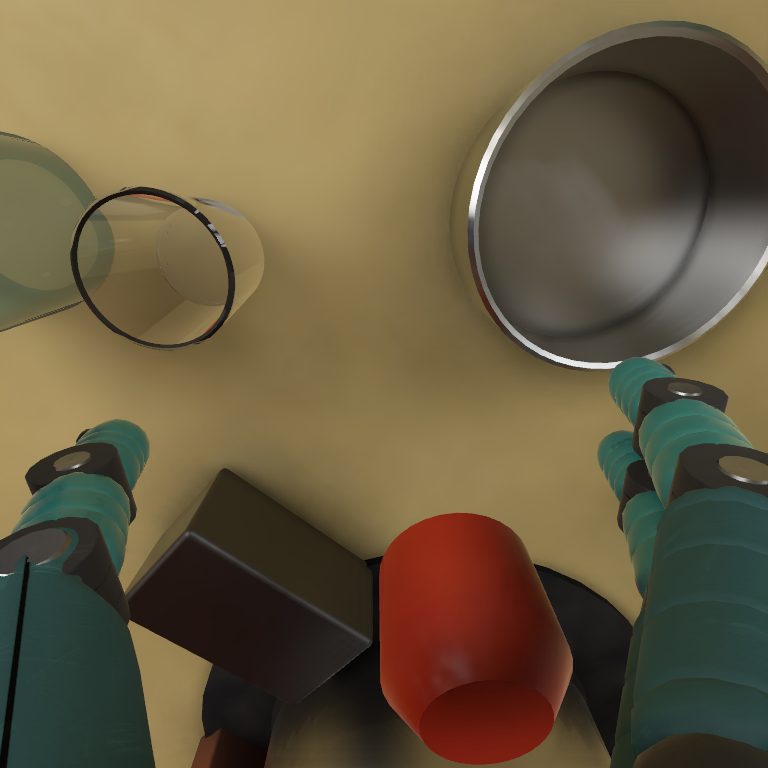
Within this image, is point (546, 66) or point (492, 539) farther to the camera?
point (546, 66)

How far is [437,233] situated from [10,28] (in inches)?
6.45

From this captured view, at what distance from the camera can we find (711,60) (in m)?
0.13

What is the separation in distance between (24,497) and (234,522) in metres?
0.12

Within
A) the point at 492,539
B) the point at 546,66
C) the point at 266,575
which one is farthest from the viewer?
the point at 266,575

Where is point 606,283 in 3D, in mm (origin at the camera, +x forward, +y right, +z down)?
(182, 93, -42)

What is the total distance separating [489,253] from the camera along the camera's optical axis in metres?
0.18

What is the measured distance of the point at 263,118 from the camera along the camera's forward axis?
0.527 ft

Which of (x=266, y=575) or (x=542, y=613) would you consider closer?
(x=542, y=613)

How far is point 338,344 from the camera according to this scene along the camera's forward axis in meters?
0.19

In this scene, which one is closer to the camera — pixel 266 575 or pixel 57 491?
pixel 57 491

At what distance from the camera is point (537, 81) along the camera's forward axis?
125 millimetres

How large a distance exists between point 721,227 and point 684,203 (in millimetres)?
16

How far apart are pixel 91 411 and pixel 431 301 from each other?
0.544 ft

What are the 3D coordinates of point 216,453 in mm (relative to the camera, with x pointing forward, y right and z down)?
(214, -82, 34)

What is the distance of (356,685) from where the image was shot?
0.23 m

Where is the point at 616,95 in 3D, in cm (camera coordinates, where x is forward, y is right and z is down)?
(15.6, 8.3, -10.3)

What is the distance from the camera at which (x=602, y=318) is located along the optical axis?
18.7 centimetres

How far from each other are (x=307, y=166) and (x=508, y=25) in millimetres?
85

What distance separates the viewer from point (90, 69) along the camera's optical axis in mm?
154

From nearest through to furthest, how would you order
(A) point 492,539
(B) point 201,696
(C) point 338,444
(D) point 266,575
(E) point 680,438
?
(E) point 680,438 < (A) point 492,539 < (D) point 266,575 < (C) point 338,444 < (B) point 201,696

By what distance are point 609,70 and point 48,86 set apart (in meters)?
0.20

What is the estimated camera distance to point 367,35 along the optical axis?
152 millimetres
